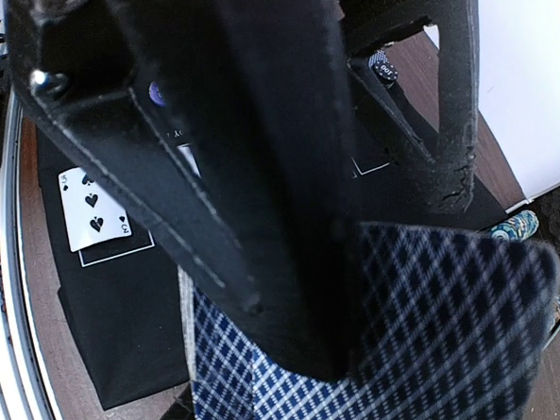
(1) Has point (55,239) got more than 100 millimetres of space between it and the camera? (yes/no)
Solution: Yes.
(2) What depth does the camera see point (434,58) at?
Solution: Around 505 millimetres.
(3) Point (451,210) is how far from the camera?
Solution: Around 91 millimetres.
(4) Please report the distance between the lens and point (378,26).
Solution: Around 85 millimetres.
(5) At what distance from the camera does point (117,287) appear?
Solution: Around 252 millimetres.
(6) Let me know the depth of point (79,399).
Solution: Around 218 millimetres.
(7) what is distance of point (87,269) to the camera
Solution: Around 247 millimetres.
(8) Estimate how far point (79,399) lies from point (87,269) in the physical scene.
Solution: Around 124 millimetres.
